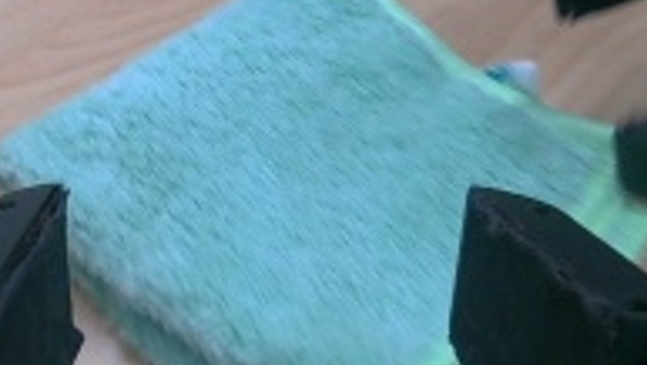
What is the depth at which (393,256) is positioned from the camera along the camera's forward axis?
0.570ft

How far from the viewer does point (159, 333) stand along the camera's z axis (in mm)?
158

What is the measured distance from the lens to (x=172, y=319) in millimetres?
153

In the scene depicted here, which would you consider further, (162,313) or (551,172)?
(551,172)

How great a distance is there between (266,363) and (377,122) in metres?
0.082

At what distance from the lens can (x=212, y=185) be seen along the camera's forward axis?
174 mm

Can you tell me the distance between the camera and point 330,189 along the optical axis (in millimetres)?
183

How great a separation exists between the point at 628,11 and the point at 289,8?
0.137 m

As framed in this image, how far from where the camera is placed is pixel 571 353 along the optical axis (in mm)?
73

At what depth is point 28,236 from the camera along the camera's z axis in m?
0.080

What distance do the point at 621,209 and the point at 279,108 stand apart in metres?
0.094

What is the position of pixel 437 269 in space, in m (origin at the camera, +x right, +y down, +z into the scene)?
(0.026, 0.021, 0.173)

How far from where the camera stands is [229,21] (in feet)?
0.678

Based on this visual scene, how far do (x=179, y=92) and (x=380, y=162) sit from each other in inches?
2.17

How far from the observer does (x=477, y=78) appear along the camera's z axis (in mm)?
224

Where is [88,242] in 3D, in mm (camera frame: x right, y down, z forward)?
(-54, 14, 161)

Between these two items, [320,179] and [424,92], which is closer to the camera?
[320,179]

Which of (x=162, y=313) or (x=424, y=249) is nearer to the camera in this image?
(x=162, y=313)

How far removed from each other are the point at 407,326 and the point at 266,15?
10.0 cm

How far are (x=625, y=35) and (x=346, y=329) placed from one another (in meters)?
0.176

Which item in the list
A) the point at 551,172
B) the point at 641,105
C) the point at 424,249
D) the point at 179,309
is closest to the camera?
the point at 179,309

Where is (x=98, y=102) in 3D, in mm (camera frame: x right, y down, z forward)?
(-57, -20, 181)

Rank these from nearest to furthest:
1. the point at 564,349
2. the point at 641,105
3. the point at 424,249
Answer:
1. the point at 564,349
2. the point at 424,249
3. the point at 641,105
